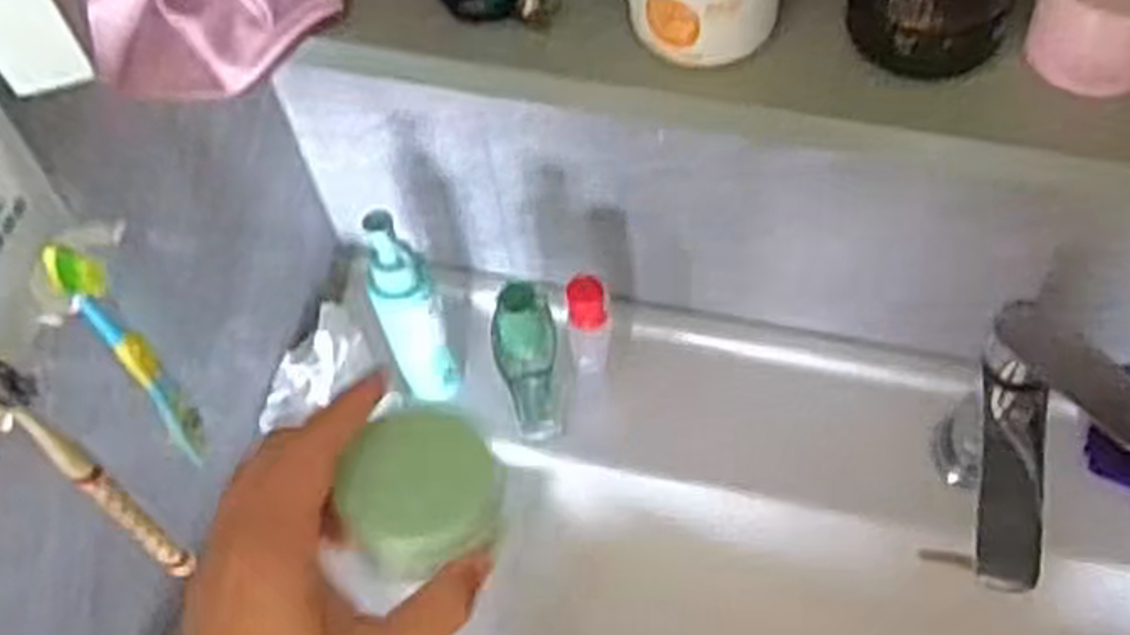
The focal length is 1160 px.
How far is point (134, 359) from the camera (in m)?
0.444
